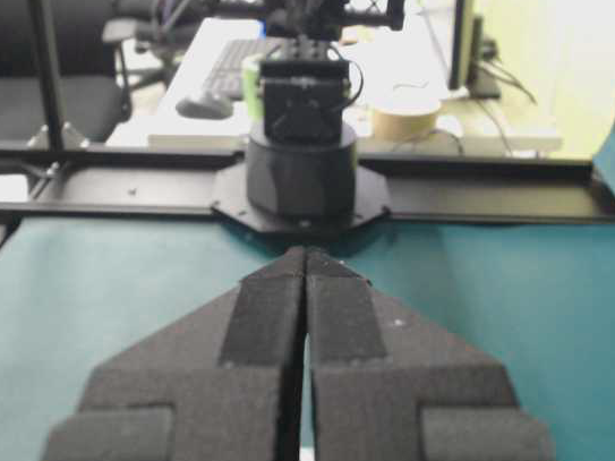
Determine whether the spot at [41, 224] is positioned farther from the camera than the spot at [138, 382].
(a) No (b) Yes
(b) Yes
Tell me how far into the scene the spot at [230, 411] sits, measured from the camera.
(a) 0.9 inches (b) 3.2 inches (c) 0.4 inches (d) 1.7 inches
(b) 3.2 inches
I want to know how far the spot at [230, 411] is from the spot at [435, 423].
0.9 inches
I want to know how far the spot at [270, 355] is from the camera.
(a) 3.9 inches (b) 1.3 inches (c) 6.7 inches (d) 2.3 inches
(a) 3.9 inches
Between the spot at [396, 271] and the spot at [0, 67], which is nearer the lens?
(a) the spot at [0, 67] (b) the spot at [396, 271]
(b) the spot at [396, 271]
Determine the distance from the spot at [138, 382] to the spot at [41, 224].
(a) 127.9 inches (b) 42.8 inches (c) 74.0 inches (d) 24.7 inches
(d) 24.7 inches
What is the depth value of the spot at [435, 423]?
(a) 11.6 inches (b) 3.1 inches (c) 6.0 inches
(b) 3.1 inches
what's the real distance the spot at [270, 355] to the spot at [0, 67]
(a) 43.0 inches (b) 342.2 inches (c) 171.4 inches (d) 85.8 inches
(d) 85.8 inches
